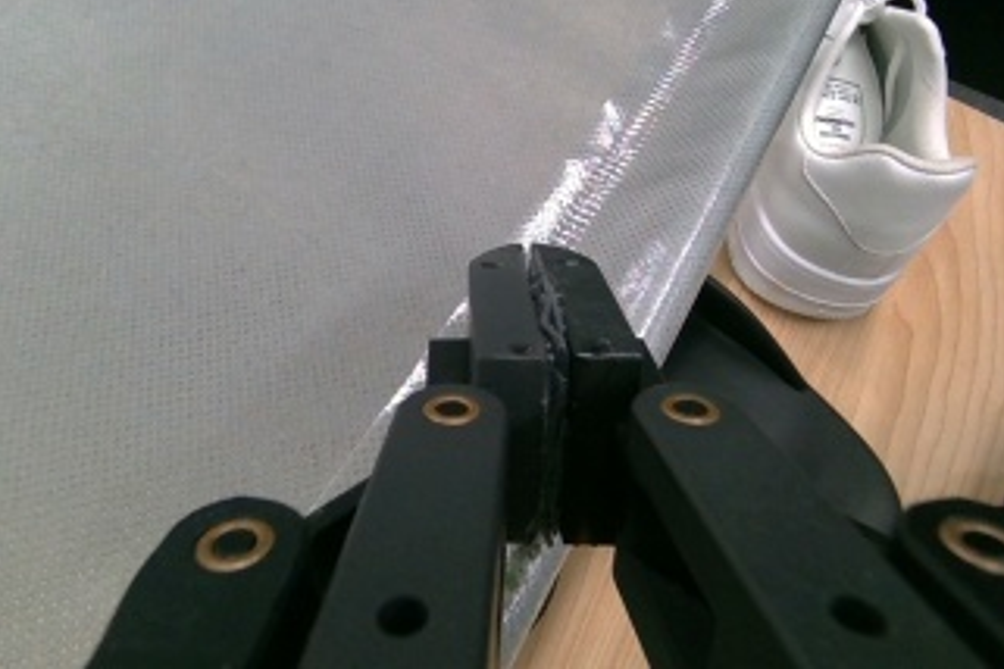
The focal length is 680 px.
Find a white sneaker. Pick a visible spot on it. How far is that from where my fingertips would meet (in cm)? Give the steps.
Where the fingertips would meet: pixel (520, 305), depth ≈ 11.2 cm
White sneaker: pixel (858, 189), depth ≈ 28.9 cm
Ahead = object depth − fingertip depth = 28.9 − 11.2 = 17.7 cm
Right of the fingertips ≈ 16.1 cm
Down from the fingertips ≈ -4.7 cm
Total distance = √(ahead² + right² + down²) = √(17.7² + 16.1² + (-4.7)²) = 24.4 cm
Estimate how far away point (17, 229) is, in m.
0.119
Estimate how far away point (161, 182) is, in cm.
12.7
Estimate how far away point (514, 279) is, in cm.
9.8
